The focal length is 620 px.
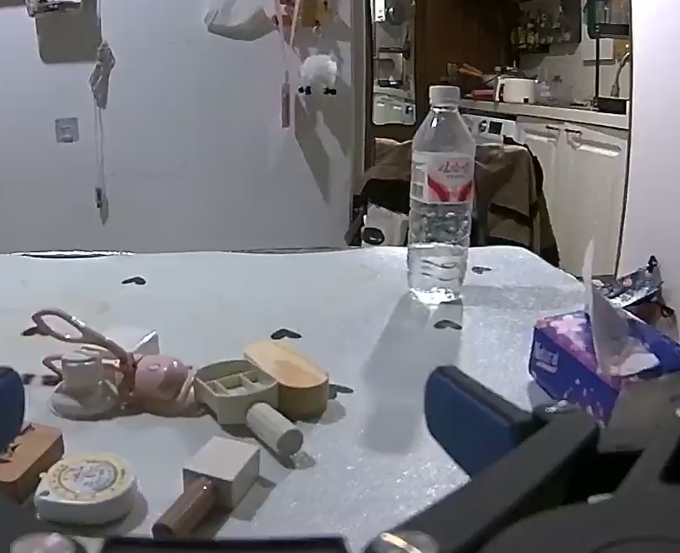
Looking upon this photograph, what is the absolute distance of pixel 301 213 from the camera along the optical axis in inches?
56.42

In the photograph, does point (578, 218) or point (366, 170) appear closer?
point (366, 170)

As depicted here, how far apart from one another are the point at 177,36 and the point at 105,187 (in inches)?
15.16

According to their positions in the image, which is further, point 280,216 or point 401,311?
point 280,216

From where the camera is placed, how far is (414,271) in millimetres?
665

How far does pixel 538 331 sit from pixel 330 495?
0.216m

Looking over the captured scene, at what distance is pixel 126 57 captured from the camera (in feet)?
4.124

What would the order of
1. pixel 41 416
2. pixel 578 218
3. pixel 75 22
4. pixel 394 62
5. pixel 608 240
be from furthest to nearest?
pixel 394 62
pixel 578 218
pixel 608 240
pixel 75 22
pixel 41 416

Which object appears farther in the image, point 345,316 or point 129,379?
point 345,316

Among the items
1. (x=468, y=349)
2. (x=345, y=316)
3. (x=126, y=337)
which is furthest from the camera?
(x=345, y=316)

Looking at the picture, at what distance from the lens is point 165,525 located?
279mm

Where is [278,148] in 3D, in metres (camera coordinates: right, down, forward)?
(-0.137, -0.289, 1.381)

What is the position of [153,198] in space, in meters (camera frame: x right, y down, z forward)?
(-0.423, -0.176, 1.359)

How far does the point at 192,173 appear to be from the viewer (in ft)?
4.465

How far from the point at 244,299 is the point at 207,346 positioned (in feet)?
0.397

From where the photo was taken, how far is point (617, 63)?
241.6 centimetres

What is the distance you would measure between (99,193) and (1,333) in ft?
2.903

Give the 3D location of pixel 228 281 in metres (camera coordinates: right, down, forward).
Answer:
(-0.126, 0.006, 0.696)

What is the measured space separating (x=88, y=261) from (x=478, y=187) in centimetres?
93.4

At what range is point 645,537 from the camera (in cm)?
5.8

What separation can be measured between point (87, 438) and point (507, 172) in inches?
47.50

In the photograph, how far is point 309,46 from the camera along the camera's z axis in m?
1.311

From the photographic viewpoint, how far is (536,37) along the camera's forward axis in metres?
3.249
